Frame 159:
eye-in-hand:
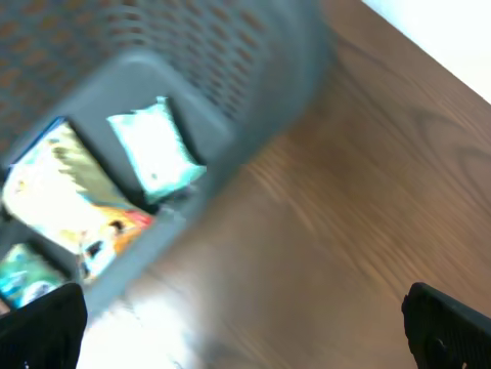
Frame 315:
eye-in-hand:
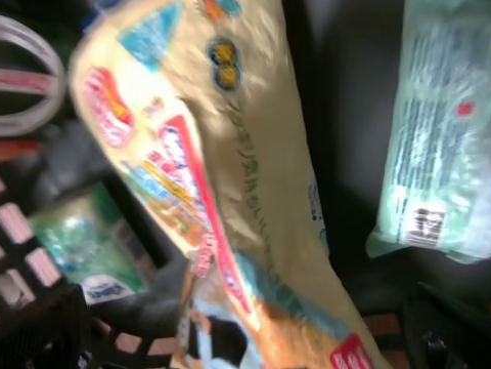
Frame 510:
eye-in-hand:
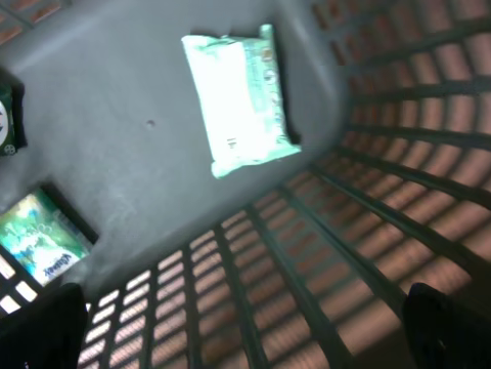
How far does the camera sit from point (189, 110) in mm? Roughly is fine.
313
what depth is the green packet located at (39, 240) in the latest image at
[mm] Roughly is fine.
289
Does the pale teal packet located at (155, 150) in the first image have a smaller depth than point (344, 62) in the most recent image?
nope
